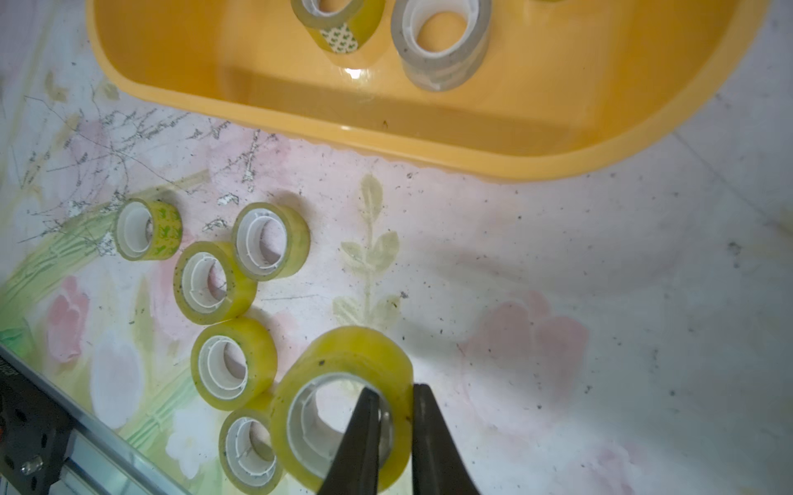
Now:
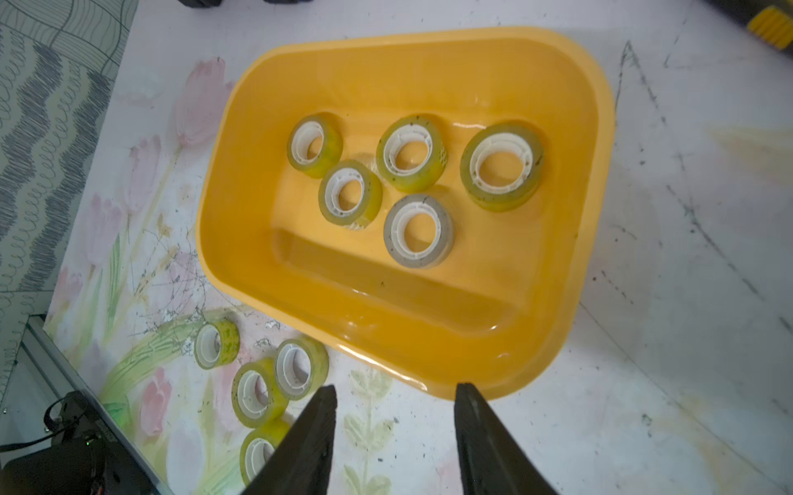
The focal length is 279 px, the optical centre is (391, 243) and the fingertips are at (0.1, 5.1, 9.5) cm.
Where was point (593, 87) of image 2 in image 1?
out of view
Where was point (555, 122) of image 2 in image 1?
out of view
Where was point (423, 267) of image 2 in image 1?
[451, 69]
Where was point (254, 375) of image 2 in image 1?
[205, 260]
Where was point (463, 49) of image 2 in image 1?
out of view
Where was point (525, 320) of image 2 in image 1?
[593, 134]
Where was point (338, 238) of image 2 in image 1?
[319, 73]
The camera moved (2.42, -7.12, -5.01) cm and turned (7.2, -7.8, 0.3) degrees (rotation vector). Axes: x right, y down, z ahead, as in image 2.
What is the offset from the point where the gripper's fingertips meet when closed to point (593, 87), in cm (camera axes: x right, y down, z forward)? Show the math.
Match in image 1: out of view, so can't triangulate
Depth by eye ~ 11.4 cm
Right of the camera ~ 8.3 cm
Down from the camera ~ -6.0 cm
From the fingertips = (right, down, depth) - fingertips = (8.3, -6.0, 11.4) - (0.1, 5.1, 9.5) = (8.2, -11.1, 1.9) cm
Between the fingers? no
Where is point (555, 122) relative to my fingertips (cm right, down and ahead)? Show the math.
Match in image 1: out of view, so can't triangulate
Depth by eye ~ 15.7 cm
Right of the camera ~ 9.2 cm
Down from the camera ~ -6.3 cm
From the fingertips = (right, down, depth) - fingertips = (9.2, -6.3, 15.7) - (0.1, 5.1, 9.5) = (9.1, -11.4, 6.2) cm
Between the fingers? no
